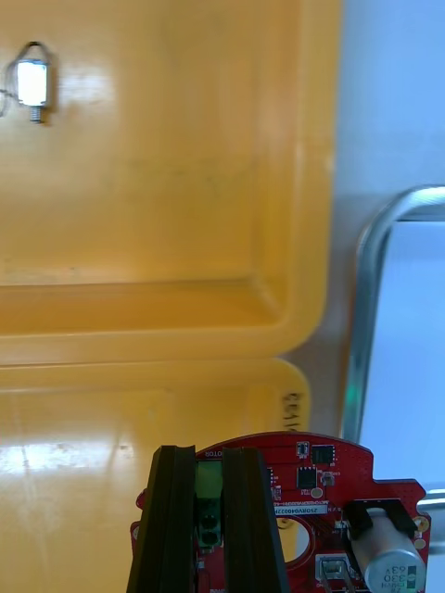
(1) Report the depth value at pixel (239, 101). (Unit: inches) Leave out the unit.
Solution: 7.8
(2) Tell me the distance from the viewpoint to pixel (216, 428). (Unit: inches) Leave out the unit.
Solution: 9.9
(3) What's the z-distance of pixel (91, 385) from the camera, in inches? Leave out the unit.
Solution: 6.5
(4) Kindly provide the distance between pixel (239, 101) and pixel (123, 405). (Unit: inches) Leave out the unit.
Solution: 7.9
